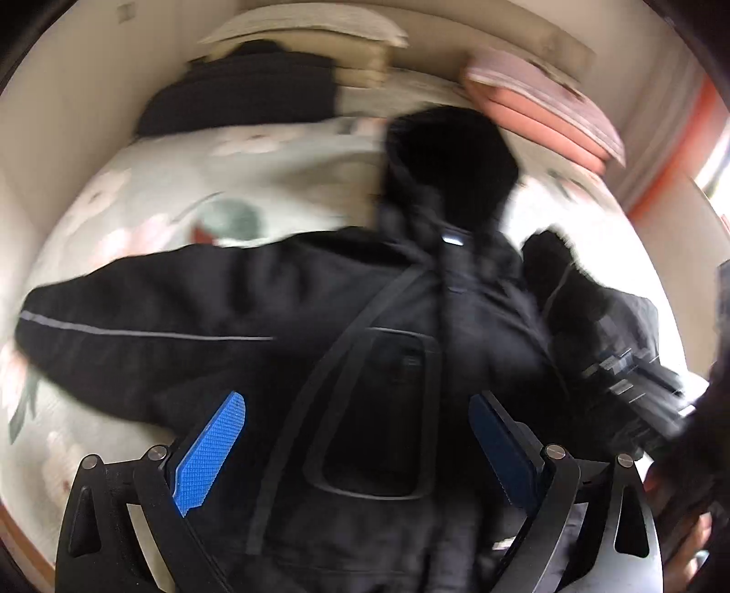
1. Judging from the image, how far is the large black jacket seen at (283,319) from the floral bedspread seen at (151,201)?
36.3 cm.
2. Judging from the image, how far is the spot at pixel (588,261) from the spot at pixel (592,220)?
24.2 cm.
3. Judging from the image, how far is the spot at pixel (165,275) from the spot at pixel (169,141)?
47.2 cm.
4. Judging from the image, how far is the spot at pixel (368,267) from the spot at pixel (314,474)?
22.0 cm.
